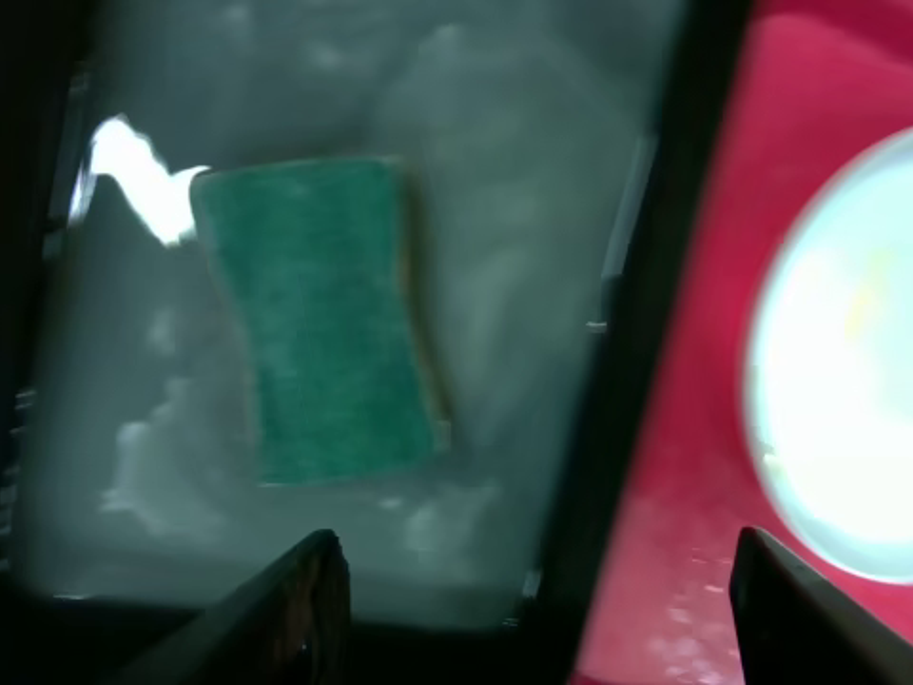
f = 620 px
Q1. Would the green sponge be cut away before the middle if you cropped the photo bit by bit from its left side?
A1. yes

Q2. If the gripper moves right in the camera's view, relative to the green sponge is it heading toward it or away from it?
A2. away from it

